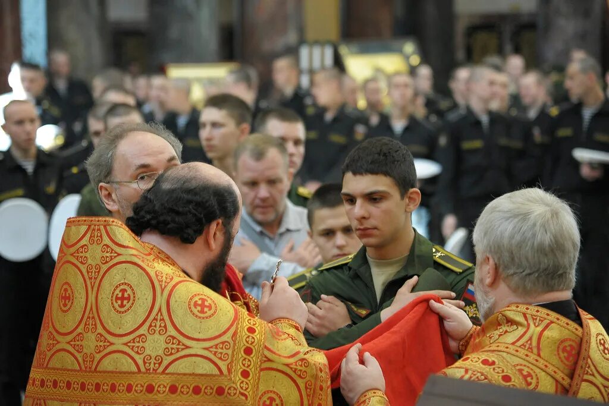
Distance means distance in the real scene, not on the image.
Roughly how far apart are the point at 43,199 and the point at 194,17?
8.58 m

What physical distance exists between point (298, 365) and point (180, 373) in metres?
0.38

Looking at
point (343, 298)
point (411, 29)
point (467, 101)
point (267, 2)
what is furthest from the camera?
point (411, 29)

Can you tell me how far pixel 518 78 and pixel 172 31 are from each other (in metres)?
5.64

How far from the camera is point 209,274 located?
3211 mm

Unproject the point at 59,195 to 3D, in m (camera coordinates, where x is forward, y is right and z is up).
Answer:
(7.62, -1.95, 0.06)

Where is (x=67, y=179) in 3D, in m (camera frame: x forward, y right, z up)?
(7.63, -1.89, 0.19)

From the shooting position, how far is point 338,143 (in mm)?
11695

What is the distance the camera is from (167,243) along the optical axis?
314cm

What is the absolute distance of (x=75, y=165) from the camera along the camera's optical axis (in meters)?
7.87

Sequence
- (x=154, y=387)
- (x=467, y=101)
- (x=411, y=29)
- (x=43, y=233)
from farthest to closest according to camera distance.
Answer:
(x=411, y=29), (x=467, y=101), (x=43, y=233), (x=154, y=387)

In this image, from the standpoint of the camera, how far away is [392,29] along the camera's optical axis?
71.4 feet

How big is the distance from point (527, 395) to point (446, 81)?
20.7m

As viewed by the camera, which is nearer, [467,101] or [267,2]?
[467,101]

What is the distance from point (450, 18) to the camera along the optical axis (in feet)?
77.6

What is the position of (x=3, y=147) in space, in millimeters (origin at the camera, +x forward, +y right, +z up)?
(7793, -2447, 449)

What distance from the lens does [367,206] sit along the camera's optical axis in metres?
3.84

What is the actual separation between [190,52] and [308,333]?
490 inches

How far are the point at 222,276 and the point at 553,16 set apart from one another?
14.1m

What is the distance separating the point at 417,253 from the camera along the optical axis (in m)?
3.86

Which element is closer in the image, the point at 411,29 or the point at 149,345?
the point at 149,345

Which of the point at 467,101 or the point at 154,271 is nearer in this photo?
the point at 154,271

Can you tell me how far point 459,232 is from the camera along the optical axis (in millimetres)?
7254
